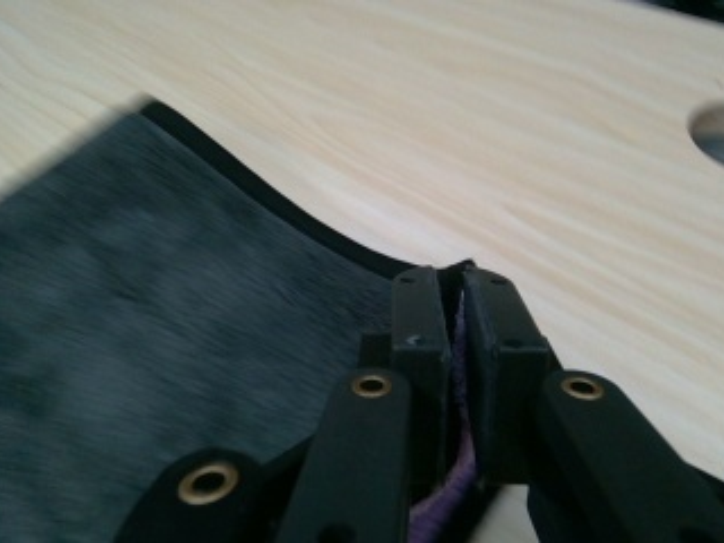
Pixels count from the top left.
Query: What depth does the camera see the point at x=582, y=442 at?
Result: Around 5.8 cm.
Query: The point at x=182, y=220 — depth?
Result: Around 17.7 cm.
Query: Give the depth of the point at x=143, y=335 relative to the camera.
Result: Around 15.5 cm.
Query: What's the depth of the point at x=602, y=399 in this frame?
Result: Around 6.6 cm.
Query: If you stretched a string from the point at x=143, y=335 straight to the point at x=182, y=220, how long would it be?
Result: Around 4.4 cm.
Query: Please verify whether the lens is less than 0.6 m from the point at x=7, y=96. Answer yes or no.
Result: Yes.
